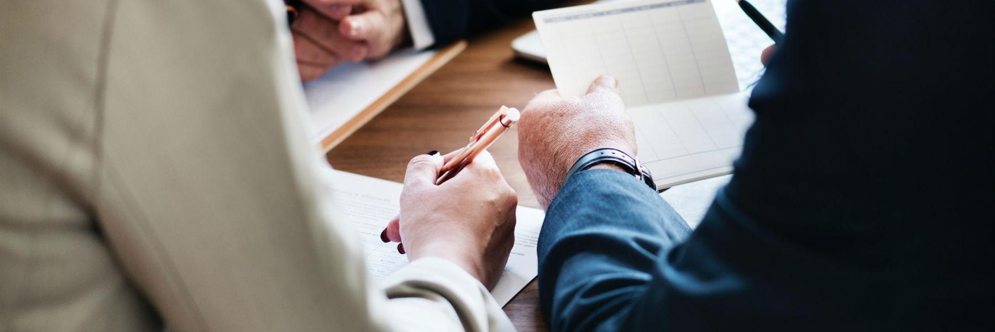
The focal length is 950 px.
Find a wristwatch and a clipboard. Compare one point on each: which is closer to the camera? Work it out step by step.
Wristwatch: at (614, 160), depth: about 75.9 cm
Clipboard: at (364, 81), depth: about 109.5 cm
Comparison: 75.9 < 109.5
Closer to the camera: wristwatch
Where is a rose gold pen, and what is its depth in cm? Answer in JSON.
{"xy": [480, 141], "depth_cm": 78.7}
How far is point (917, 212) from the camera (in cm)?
48.7
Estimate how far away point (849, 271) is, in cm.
50.1
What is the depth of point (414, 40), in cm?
116.2
